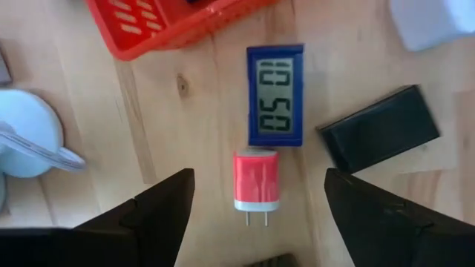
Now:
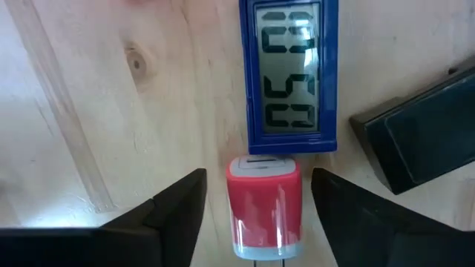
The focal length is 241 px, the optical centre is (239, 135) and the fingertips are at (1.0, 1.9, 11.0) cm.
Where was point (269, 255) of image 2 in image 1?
[257, 207]
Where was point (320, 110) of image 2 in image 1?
[293, 120]
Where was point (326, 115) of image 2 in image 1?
[296, 123]
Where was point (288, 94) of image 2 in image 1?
[274, 109]
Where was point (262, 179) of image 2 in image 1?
[255, 158]
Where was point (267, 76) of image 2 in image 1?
[261, 98]
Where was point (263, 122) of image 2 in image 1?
[258, 126]
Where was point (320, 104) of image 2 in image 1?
[293, 116]
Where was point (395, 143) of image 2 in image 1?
[338, 142]
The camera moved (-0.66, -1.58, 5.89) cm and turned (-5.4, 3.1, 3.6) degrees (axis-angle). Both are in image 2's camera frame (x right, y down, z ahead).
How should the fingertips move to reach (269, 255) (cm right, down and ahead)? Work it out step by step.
Same point in image 1: (257, 207)
Lens distortion: small
Without the rotation = (257, 207) rotated by (5.4, -3.1, -3.6) degrees = (247, 182)
Parallax in y = 182 - 255 = -73 px
Pixels from centre = 182 - 135 = 47 px
Depth = (focal length × move down - pixels from centre × move ahead) / parallax = (241 × (-1.58) - 47 × 5.89) / (-73) = (-380.78 - 276.83) / (-73) = -657.61 / (-73) = 9.0 cm
Right of the camera = (x - centre x) × depth / focal length = (269 - 239) × 9.0 / 241 = 1.1 cm
Down from the camera = (y - centre y) × depth / focal length = (255 - 135) × 9.0 / 241 = 4.5 cm
Offset = (right, down, depth) - fingertips = (1.1, 4.5, 9.0) - (1.0, 1.9, 11.0) = (0.1, 2.6, -2.0) cm
Between the fingers? maybe
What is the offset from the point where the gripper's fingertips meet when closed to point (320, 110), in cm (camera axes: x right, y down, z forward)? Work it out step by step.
Same point in image 1: (293, 120)
Lens distortion: small
Without the rotation = (293, 120) rotated by (5.4, -3.1, -3.6) degrees = (278, 94)
Parallax in x = 278 - 320 = -42 px
Pixels from centre = 278 - 239 = 39 px
Depth = (focal length × move right - pixels from centre × move ahead) / parallax = (241 × (-0.66) - 39 × 5.89) / (-42) = (-159.06 - 229.71) / (-42) = -388.77 / (-42) = 9.3 cm
Right of the camera = (x - centre x) × depth / focal length = (320 - 239) × 9.3 / 241 = 3.1 cm
Down from the camera = (y - centre y) × depth / focal length = (110 - 135) × 9.3 / 241 = -1.0 cm
Offset = (right, down, depth) - fingertips = (3.1, -1.0, 9.3) - (1.0, 1.9, 11.0) = (2.1, -2.9, -1.7) cm
Between the fingers? no
